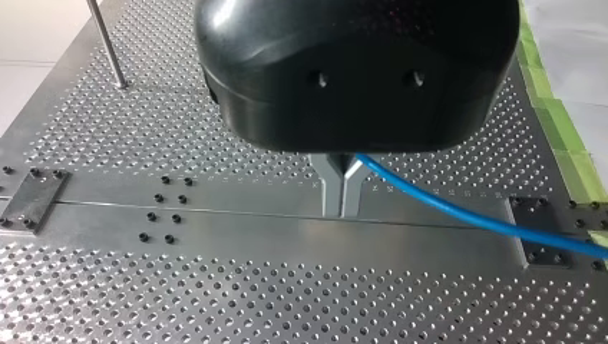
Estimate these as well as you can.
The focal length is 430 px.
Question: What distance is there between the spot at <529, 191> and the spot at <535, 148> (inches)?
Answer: 3.4 inches

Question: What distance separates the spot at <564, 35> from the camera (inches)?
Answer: 32.9 inches

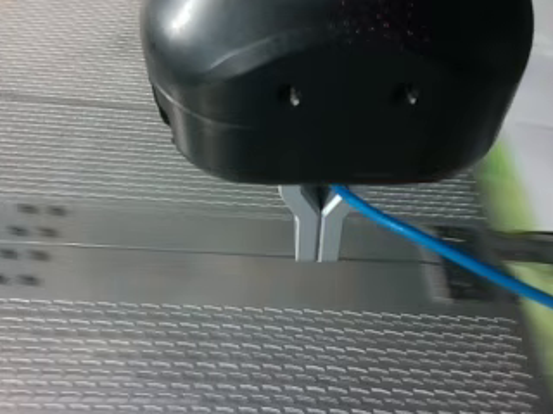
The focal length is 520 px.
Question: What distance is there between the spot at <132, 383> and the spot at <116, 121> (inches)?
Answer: 14.0 inches

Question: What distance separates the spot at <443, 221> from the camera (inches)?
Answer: 24.3 inches

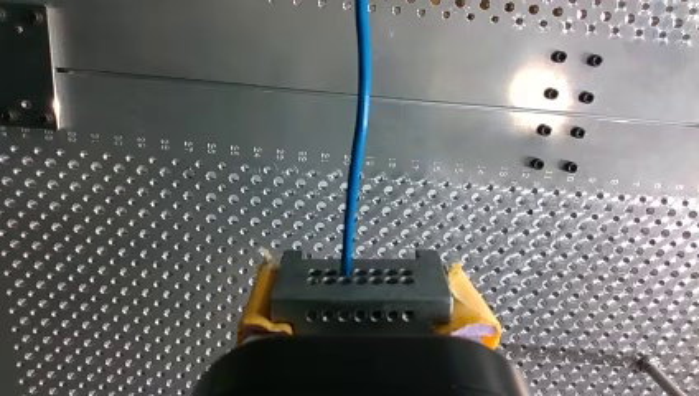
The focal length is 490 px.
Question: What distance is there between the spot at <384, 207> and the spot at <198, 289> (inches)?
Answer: 7.7 inches

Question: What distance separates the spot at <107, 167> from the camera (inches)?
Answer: 17.3 inches

